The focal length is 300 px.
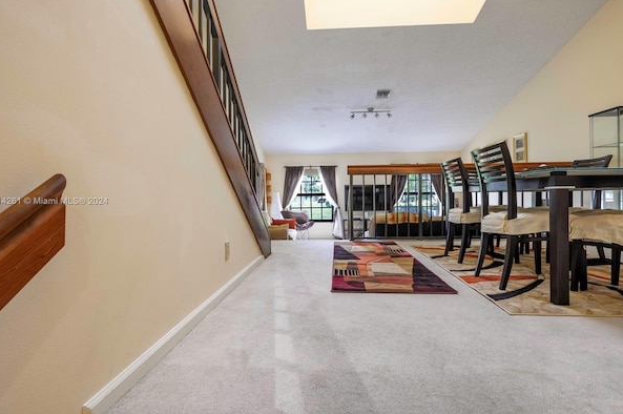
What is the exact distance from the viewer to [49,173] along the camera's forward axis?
67 cm

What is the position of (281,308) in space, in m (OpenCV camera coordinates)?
(-0.16, 0.54, 1.61)

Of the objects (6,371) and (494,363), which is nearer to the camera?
(6,371)

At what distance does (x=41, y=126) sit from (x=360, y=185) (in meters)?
8.16

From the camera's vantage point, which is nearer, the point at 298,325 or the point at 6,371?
the point at 6,371

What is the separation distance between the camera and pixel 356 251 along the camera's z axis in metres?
3.27

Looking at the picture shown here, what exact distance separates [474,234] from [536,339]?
3418 millimetres

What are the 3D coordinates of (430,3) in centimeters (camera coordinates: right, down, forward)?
(155, -266, 386)

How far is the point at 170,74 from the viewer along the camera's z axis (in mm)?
1221

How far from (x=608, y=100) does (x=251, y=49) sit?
444 cm

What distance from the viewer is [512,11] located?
3568 mm

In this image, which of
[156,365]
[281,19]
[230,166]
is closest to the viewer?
[156,365]

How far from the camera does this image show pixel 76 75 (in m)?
0.74

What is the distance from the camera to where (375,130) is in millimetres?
6840

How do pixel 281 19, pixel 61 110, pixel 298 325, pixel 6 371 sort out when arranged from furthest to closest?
pixel 281 19 → pixel 298 325 → pixel 61 110 → pixel 6 371

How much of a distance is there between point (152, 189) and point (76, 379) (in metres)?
0.60

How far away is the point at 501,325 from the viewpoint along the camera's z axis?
1387mm

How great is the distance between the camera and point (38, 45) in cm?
64

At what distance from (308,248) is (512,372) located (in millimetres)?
2611

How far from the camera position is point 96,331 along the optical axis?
80 centimetres

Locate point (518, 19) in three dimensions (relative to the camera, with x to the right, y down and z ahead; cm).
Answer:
(258, -234, 369)

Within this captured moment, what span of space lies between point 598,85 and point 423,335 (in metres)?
4.36

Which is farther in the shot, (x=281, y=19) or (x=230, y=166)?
(x=281, y=19)
